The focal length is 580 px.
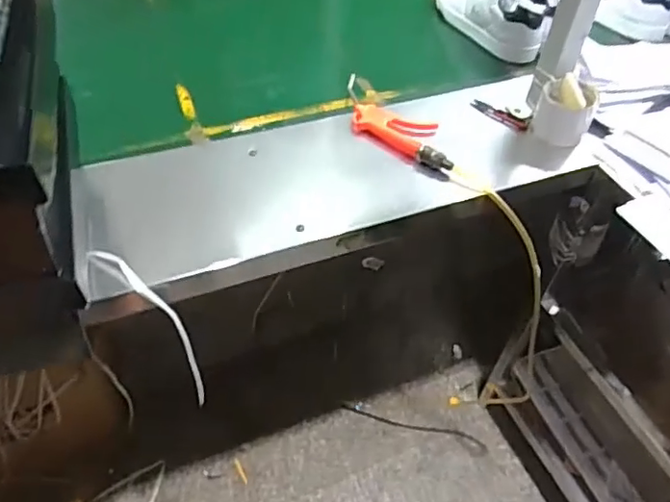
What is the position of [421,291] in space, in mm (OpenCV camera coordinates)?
(234, 111, 1563)

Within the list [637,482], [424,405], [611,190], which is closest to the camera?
[611,190]

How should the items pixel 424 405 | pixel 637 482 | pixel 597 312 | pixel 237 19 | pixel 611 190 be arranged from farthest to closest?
1. pixel 424 405
2. pixel 237 19
3. pixel 637 482
4. pixel 597 312
5. pixel 611 190

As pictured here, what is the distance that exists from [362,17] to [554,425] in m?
0.963

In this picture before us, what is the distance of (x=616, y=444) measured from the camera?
113.7 cm

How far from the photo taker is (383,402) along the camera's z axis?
134.3 centimetres

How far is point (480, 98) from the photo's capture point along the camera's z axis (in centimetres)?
92.9

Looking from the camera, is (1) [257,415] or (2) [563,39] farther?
(1) [257,415]

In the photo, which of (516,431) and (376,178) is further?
(516,431)

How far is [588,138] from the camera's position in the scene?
0.869 metres

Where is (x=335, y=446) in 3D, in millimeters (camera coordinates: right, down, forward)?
(1, 431, 1266)

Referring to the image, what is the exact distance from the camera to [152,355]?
4.031 ft

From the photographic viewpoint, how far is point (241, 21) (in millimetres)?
1209

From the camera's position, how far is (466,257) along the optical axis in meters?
1.722

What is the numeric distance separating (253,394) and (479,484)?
541 mm

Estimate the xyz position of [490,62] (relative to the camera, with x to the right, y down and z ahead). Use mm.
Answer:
(302, -368, 1119)

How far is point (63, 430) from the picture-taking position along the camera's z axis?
1.158 meters

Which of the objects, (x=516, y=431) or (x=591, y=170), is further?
(x=516, y=431)

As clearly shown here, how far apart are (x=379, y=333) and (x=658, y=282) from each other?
69.1 centimetres

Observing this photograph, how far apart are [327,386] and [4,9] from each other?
1.085 m

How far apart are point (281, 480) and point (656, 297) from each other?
0.808 m

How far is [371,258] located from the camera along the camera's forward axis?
64.03 inches

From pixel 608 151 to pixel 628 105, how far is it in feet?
0.448
